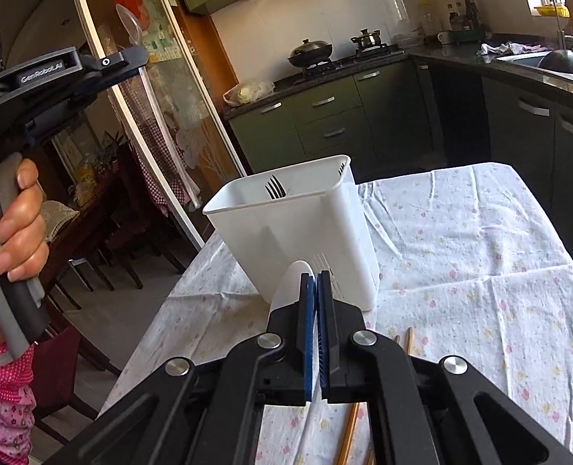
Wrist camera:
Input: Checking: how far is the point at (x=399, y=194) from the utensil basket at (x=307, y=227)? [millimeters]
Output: roughly 273 mm
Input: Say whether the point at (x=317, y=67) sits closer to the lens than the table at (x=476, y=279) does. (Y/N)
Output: N
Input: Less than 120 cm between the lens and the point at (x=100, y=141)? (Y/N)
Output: N
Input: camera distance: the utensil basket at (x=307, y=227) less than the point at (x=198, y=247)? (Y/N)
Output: Y
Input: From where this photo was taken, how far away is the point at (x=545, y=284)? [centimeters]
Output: roughly 20.6 cm
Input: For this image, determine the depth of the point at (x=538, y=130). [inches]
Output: roughly 19.7 in
